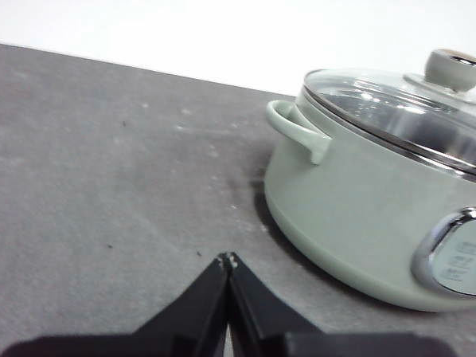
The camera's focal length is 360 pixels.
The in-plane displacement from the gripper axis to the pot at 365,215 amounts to 10.2 cm to the right and 3.8 cm down.
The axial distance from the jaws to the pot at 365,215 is 12.9 cm.
